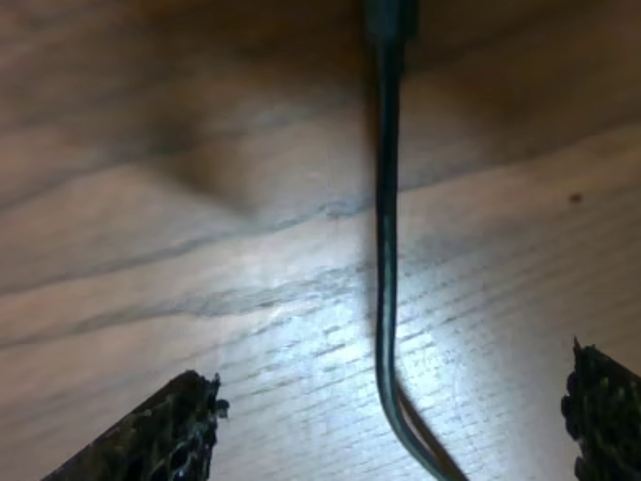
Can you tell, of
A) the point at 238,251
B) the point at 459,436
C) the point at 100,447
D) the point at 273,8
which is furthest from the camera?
the point at 459,436

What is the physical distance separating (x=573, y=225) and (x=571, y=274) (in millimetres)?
14

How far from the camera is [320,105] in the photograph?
0.398 feet

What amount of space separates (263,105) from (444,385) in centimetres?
9.2

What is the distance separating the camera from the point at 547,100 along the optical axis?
0.394 feet

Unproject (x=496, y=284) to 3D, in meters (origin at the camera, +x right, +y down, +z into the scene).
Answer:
(0.048, 0.012, 0.139)

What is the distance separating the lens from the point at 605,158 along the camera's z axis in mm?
125

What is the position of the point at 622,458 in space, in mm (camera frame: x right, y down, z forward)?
(40, 29, 68)

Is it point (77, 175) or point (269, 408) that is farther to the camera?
point (269, 408)

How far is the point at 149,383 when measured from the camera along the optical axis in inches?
5.93

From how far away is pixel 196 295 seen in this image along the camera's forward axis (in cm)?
14.0

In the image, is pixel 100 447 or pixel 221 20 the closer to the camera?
pixel 100 447

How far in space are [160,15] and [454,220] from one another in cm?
8.2

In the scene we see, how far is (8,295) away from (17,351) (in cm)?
1.6

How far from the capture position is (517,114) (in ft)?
0.399

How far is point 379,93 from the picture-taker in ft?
0.394

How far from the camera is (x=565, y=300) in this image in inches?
5.55

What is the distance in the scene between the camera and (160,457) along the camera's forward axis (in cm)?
8.2

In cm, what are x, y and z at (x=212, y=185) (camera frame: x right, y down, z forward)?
(-2.5, -1.3, 12.9)

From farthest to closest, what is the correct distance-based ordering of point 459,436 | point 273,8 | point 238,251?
point 459,436 > point 238,251 > point 273,8

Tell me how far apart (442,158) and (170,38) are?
0.067 m

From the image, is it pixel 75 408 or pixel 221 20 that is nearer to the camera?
pixel 221 20

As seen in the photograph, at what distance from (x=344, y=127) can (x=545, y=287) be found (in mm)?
70
